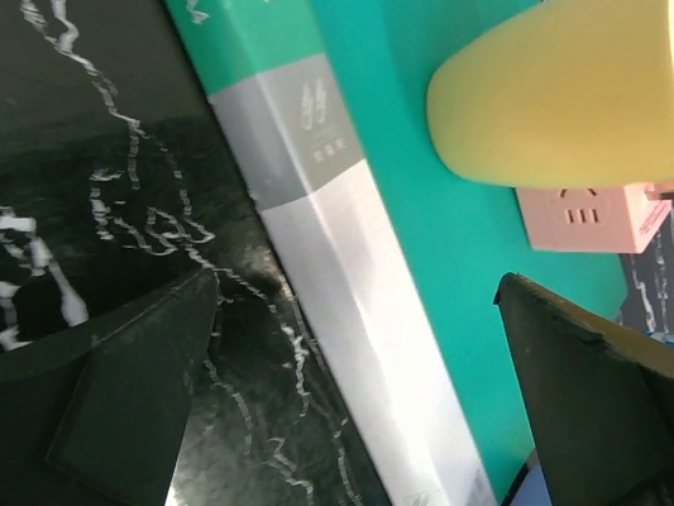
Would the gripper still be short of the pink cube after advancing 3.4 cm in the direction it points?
Yep

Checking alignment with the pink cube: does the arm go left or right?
Right

